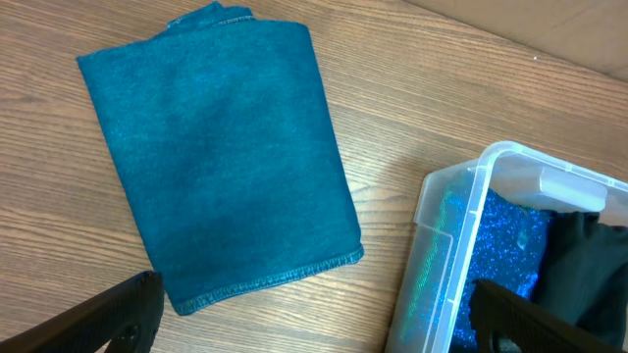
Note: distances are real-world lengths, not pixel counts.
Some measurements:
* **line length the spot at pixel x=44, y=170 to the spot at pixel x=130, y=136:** 0.119 m
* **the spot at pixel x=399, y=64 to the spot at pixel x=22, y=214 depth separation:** 0.087 m
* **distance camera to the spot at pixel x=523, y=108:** 0.456 m
